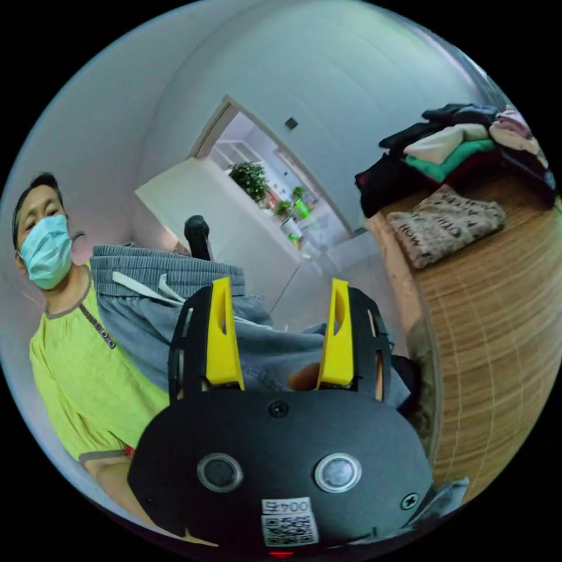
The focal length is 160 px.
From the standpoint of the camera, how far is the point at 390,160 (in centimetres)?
64.3

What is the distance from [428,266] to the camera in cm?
34.6

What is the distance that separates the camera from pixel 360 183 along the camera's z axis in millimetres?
818
